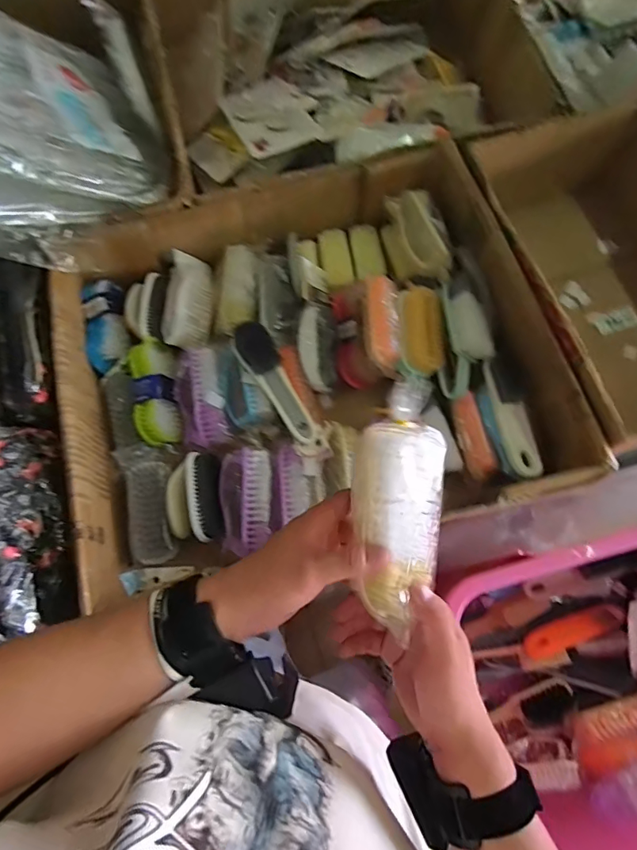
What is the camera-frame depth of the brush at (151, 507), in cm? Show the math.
Edges: (145, 461), (155, 567)
True size across the line of sight: about 13.6 cm
Size in the image = sqrt((155 - 145)^2 + (567 - 461)^2) = 106 px
Focal length: about 460 px
Depth = focal length * true size / size in the image = 460 * 13.6 / 106 = 59.0 cm
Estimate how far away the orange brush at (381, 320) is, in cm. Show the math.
Edges: (381, 276), (384, 374)
True size across the line of sight: about 12.8 cm
Size in the image = sqrt((384 - 381)^2 + (374 - 276)^2) = 98 px
Depth = focal length * true size / size in the image = 460 * 12.8 / 98 = 60.1 cm
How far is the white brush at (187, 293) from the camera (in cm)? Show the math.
Edges: (195, 257), (182, 349)
True size across the line of sight: about 13.6 cm
Size in the image = sqrt((195 - 182)^2 + (349 - 257)^2) = 93 px
Depth = focal length * true size / size in the image = 460 * 13.6 / 93 = 67.3 cm
